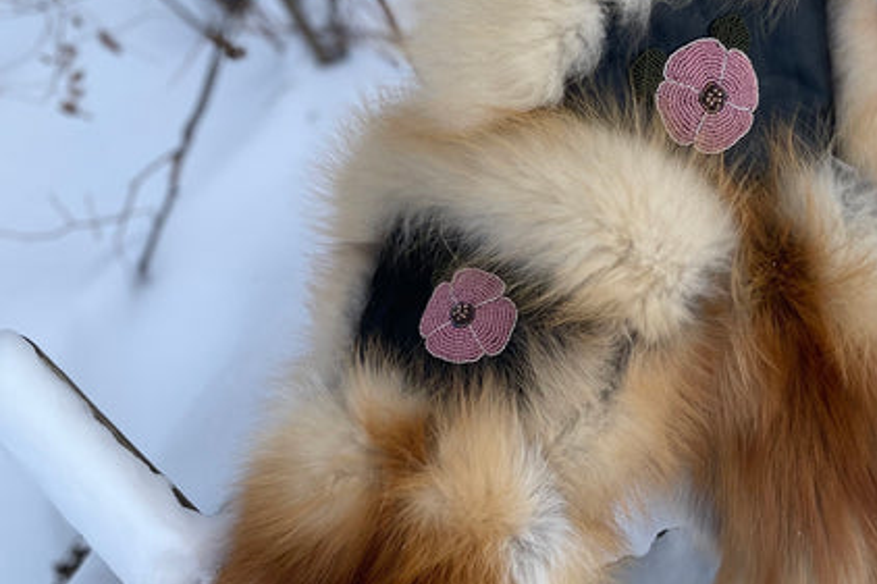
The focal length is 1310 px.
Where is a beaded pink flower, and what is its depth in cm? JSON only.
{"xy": [707, 96], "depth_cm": 52.5}
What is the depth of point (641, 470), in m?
0.531
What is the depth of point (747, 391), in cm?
52.8
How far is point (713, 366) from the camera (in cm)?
52.8
